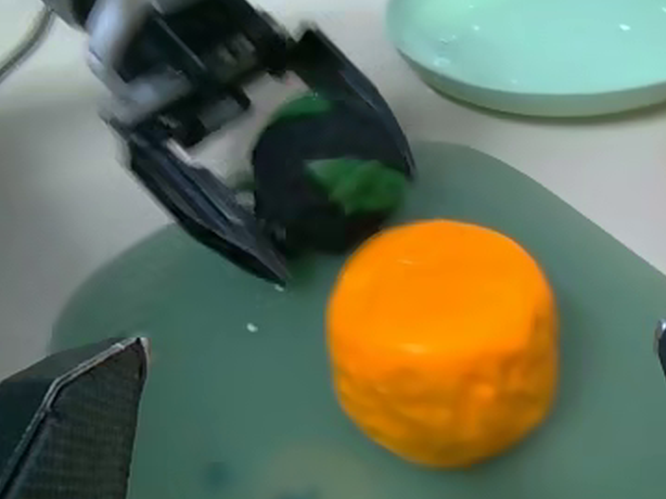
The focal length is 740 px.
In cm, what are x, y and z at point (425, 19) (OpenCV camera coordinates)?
(5.3, -13.1, 42.9)

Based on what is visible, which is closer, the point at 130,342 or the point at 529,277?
the point at 130,342

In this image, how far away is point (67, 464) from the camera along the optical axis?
0.07m

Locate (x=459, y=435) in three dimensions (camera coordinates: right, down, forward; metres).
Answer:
(0.034, 0.050, 0.195)

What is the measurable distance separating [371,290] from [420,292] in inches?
0.54

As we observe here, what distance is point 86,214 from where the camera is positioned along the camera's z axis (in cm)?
33.3

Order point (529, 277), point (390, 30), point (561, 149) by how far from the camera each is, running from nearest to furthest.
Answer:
point (529, 277) < point (561, 149) < point (390, 30)

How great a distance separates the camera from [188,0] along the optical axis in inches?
9.39

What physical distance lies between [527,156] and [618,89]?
48mm

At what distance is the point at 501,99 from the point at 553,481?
0.20m

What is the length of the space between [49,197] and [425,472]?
231mm

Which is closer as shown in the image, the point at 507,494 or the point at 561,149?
the point at 507,494

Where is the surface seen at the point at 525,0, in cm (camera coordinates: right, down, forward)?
(11.0, -14.1, 42.6)

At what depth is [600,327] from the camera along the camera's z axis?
9.59 inches

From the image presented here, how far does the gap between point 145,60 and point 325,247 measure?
3.49 inches

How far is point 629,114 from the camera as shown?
33.8 cm

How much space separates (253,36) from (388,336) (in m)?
0.12

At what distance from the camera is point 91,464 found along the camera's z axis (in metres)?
0.08

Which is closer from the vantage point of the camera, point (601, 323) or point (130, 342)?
point (130, 342)

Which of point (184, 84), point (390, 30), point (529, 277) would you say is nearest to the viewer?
point (529, 277)

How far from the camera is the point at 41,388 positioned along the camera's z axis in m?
0.07

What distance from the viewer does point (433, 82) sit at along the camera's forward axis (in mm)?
371

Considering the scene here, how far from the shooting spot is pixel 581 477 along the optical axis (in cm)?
20.1
